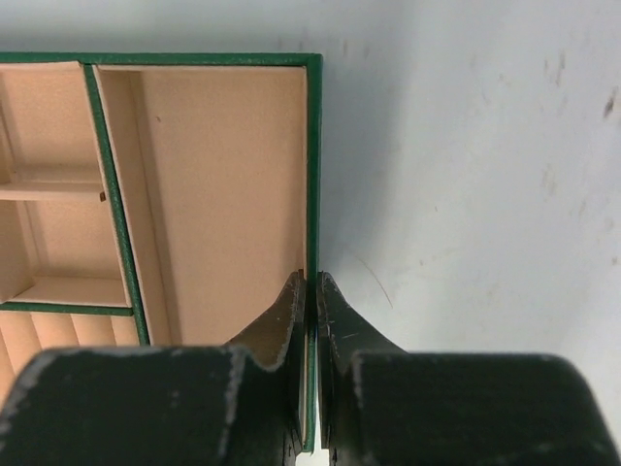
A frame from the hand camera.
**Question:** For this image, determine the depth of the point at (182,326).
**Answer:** It's 16.8 cm away.

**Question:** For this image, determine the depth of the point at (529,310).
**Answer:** It's 15.9 cm away.

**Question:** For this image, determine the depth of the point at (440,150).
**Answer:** It's 13.6 cm away.

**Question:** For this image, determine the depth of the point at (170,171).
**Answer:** It's 14.3 cm away.

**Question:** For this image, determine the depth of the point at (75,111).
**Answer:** It's 13.8 cm away.

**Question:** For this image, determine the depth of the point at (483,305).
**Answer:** It's 15.9 cm away.

